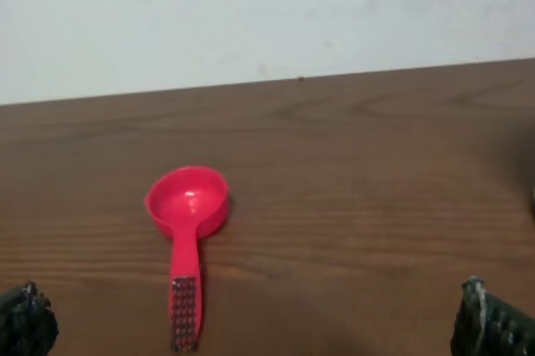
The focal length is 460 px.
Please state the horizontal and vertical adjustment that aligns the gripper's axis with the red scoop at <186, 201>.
5.9 cm left / 13.0 cm down
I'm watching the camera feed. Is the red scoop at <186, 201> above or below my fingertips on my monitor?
above
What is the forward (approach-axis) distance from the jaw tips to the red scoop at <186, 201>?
25.3 cm
